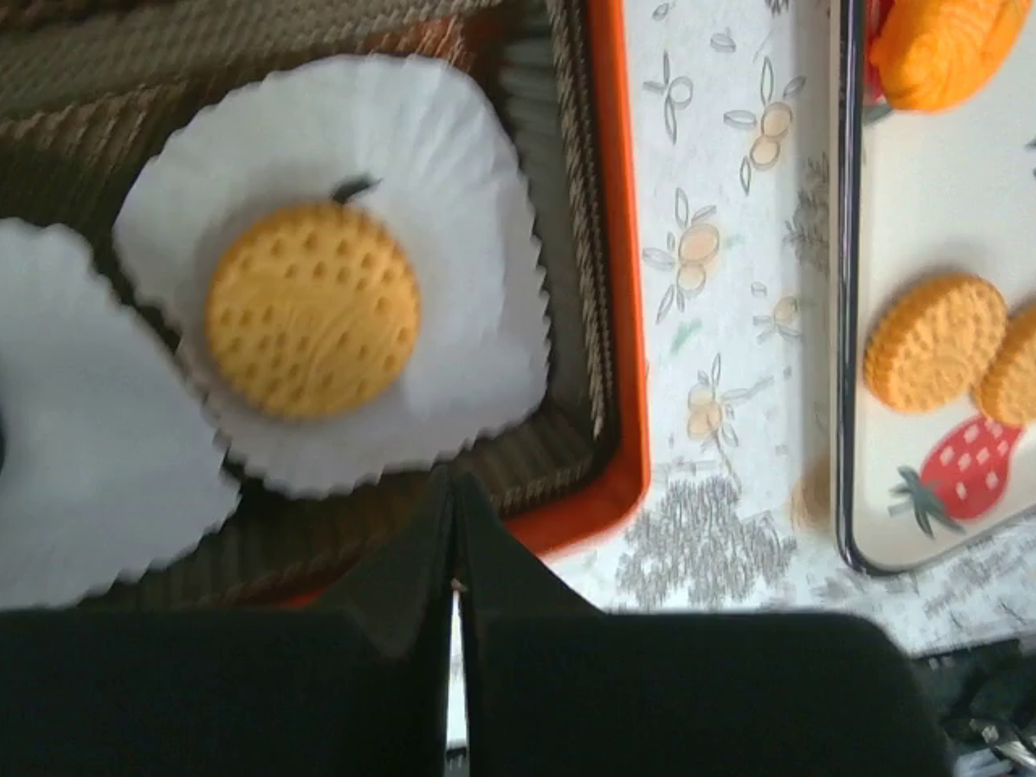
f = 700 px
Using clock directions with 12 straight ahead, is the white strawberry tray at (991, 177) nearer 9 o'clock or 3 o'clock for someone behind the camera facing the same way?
3 o'clock.

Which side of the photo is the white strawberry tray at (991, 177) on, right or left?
Right.

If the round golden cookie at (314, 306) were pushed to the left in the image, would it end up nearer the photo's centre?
No.

